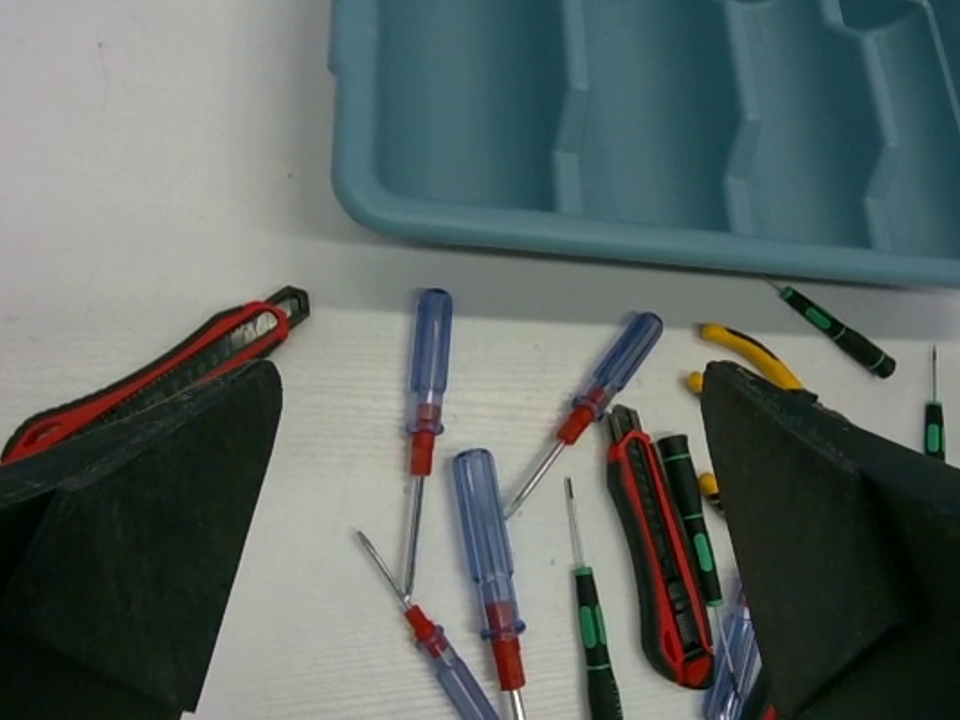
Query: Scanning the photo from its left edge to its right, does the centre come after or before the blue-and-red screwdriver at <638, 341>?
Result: Before
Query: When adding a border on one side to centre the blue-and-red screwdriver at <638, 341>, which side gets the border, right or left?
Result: Right
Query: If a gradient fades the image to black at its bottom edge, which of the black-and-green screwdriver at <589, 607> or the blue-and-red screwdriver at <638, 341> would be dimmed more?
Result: The black-and-green screwdriver
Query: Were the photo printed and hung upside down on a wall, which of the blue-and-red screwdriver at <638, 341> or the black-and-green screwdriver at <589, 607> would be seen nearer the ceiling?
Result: The black-and-green screwdriver
